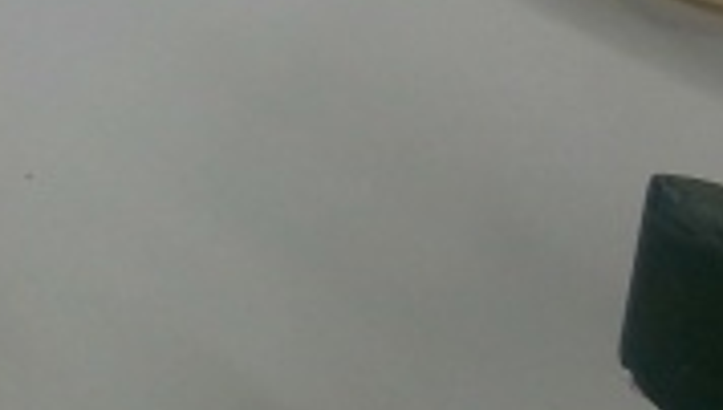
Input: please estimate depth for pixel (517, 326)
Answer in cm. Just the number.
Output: 17.2
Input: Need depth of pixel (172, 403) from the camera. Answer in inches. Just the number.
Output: 6.0
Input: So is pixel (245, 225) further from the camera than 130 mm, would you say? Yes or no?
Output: yes
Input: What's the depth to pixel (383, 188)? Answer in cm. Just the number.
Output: 18.5
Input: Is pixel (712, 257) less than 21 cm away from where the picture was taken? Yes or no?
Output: yes
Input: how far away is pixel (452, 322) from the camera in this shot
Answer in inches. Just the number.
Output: 6.7
